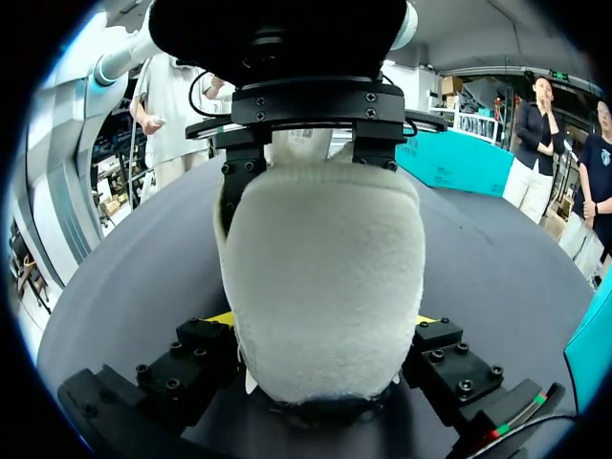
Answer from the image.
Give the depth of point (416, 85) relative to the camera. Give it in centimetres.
325.8 cm, roughly.

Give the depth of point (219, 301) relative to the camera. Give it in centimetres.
14.8 cm, roughly.

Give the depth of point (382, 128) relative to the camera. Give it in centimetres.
7.5 cm, roughly.

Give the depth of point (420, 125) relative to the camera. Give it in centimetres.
8.1 cm, roughly.

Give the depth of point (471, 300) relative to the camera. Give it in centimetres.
14.5 cm, roughly.

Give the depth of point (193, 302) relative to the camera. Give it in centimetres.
14.3 cm, roughly.

